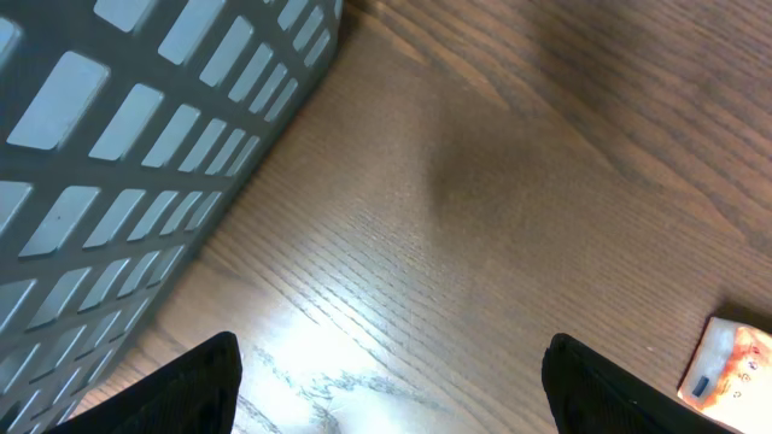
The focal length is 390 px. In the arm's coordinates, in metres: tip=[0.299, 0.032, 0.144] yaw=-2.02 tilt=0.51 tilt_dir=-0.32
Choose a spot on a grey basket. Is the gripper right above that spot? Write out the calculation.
Grey basket: pixel (157, 88)
Spot straight below the gripper: (403, 281)
Gap right in the image ≈ -0.072 m
Gap up in the image ≈ 0.074 m
Image right, in the arm's axes = (cos(yaw), sin(yaw)) = (cos(-2.02), sin(-2.02)) = (-0.434, -0.901)
Image up, in the arm's axes = (-sin(yaw), cos(yaw)) = (0.901, -0.434)
Move = gap right × image right + gap up × image up = -0.072 × (-0.434, -0.901) + 0.074 × (0.901, -0.434) = (0.098, 0.033) m
Goal = tip + move = (0.299, 0.032) + (0.098, 0.033) = (0.397, 0.065) m
Distance to move = √(0.098² + 0.033²) = 0.103 m
Lined up (within 0.02 m)? 0.103 ≥ 0.02, so no
